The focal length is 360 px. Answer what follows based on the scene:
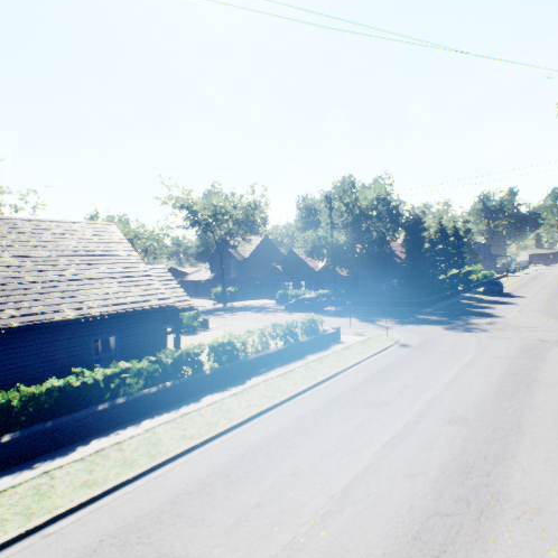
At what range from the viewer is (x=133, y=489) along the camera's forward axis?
856 cm

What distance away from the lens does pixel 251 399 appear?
1331 centimetres

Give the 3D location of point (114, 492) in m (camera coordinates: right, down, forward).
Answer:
(-3.69, 4.86, 8.52)

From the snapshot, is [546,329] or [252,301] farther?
[252,301]

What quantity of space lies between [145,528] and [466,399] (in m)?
10.1

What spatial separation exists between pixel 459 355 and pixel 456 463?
10.1 meters

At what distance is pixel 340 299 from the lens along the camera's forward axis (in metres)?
40.6

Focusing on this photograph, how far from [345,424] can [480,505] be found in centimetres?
447

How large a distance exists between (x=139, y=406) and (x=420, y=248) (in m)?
31.9

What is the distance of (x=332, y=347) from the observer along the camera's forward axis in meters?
20.5

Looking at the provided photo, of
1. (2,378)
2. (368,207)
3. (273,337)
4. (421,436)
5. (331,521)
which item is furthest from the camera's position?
(368,207)

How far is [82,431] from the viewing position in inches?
448

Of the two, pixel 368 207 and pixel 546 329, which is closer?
pixel 546 329

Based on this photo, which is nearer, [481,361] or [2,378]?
[2,378]

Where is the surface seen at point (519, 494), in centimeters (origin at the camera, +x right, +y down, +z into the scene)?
(487, 436, 695)

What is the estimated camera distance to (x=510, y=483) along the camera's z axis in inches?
288

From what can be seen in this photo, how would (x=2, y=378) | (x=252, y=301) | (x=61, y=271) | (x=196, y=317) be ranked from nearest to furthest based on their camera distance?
(x=2, y=378) → (x=61, y=271) → (x=196, y=317) → (x=252, y=301)

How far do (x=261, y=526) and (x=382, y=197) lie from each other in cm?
3591

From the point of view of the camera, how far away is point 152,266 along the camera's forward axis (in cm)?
1929

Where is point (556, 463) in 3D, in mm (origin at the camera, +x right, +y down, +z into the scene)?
(6386, 4244, 7837)

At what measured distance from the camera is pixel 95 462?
976 cm

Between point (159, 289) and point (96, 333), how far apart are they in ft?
11.5

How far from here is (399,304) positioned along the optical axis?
35831 millimetres
